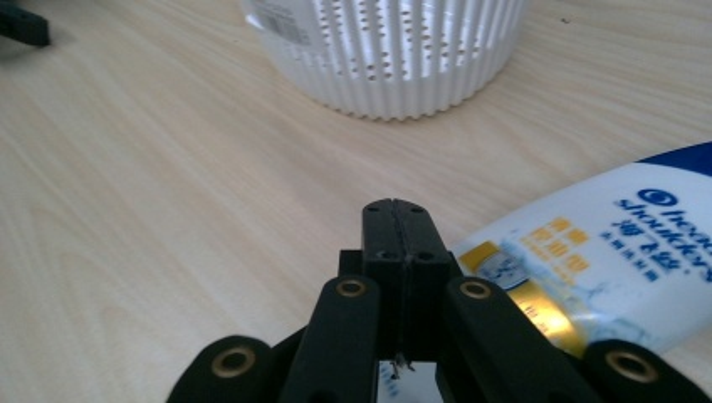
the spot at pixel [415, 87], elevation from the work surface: 2.8 centimeters.
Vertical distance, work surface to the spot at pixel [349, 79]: 3.3 centimeters.
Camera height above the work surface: 15.2 centimeters.
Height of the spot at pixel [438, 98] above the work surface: 1.6 centimeters.
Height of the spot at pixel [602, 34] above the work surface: 0.0 centimeters.
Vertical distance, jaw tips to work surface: 4.9 centimeters.
